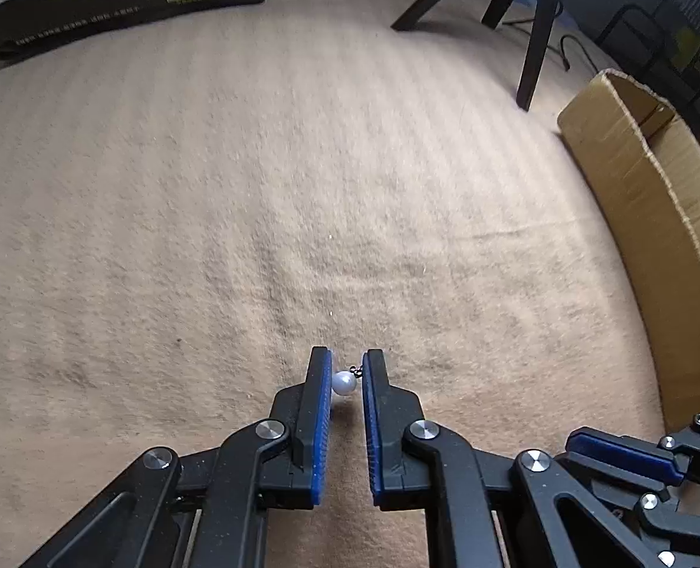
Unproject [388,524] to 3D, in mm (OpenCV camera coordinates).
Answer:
(15, 93, 118)

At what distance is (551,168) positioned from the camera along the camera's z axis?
0.213 meters

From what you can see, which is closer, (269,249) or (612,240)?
(269,249)

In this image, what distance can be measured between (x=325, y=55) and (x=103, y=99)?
14.4 centimetres

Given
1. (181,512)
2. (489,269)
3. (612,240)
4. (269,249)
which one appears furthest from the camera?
(612,240)

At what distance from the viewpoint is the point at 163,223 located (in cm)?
14.1

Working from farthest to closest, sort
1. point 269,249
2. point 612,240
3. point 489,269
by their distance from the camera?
point 612,240 > point 489,269 > point 269,249

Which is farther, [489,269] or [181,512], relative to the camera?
[489,269]

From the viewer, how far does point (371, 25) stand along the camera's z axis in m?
0.230

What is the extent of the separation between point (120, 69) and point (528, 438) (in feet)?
1.007

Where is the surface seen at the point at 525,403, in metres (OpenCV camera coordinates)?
(0.081, 0.056, 0.148)

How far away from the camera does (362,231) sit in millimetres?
160

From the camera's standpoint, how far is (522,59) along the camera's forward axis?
0.896 feet

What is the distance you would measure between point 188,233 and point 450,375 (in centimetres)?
12.6

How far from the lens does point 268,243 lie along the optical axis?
14.8 centimetres

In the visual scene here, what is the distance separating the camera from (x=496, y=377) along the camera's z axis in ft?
0.491

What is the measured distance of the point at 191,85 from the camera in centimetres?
17.1

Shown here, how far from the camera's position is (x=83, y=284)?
123 mm

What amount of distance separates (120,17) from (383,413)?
30.0cm

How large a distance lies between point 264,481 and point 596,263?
21.9cm

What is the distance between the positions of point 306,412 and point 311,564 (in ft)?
0.247

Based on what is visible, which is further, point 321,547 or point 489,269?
point 489,269

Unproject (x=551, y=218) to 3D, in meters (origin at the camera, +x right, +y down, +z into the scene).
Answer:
(0.122, -0.038, 0.194)
